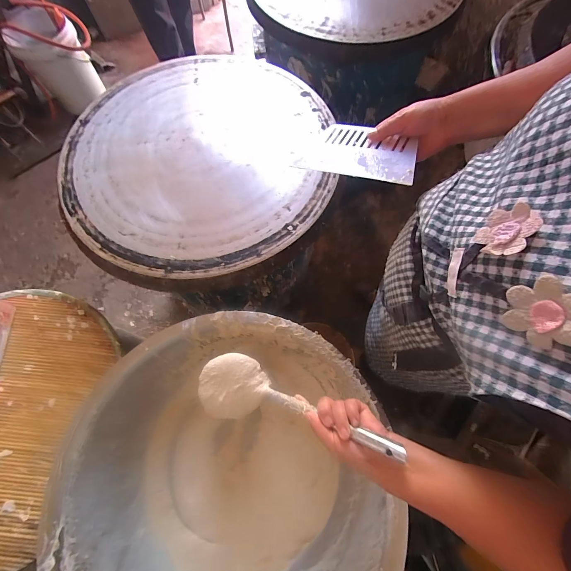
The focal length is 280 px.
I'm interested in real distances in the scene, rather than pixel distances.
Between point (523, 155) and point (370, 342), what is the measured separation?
0.495 m

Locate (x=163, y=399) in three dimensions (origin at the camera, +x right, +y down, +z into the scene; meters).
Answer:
(-0.272, 0.254, 0.630)

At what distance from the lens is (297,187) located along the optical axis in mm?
604

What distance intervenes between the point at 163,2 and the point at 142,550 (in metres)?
2.070

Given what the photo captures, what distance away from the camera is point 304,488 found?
59.7cm

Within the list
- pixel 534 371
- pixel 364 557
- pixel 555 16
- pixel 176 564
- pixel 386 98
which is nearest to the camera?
pixel 534 371

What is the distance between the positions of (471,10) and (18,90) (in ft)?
7.610

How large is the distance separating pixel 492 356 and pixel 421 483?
0.205 m

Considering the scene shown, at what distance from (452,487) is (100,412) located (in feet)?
1.772

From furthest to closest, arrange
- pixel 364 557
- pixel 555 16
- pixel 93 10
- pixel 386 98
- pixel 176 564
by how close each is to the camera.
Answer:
pixel 93 10 > pixel 386 98 > pixel 555 16 > pixel 176 564 > pixel 364 557

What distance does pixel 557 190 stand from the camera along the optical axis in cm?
18.6

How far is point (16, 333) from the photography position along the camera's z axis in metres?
0.702

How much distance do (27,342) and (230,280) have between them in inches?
22.12

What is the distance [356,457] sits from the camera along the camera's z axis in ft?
1.148

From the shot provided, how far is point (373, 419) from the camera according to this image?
0.375 metres

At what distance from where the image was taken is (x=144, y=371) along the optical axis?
55.4 centimetres

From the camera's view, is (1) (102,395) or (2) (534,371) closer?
(2) (534,371)

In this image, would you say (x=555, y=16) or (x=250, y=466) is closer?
(x=250, y=466)

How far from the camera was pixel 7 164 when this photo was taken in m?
1.622

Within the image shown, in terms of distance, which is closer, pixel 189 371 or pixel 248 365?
pixel 248 365

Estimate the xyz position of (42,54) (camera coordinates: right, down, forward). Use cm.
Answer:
(-124.4, -118.6, 144.7)

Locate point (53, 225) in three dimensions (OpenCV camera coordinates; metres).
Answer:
(-1.167, -0.301, 1.418)

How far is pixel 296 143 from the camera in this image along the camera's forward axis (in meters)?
0.649
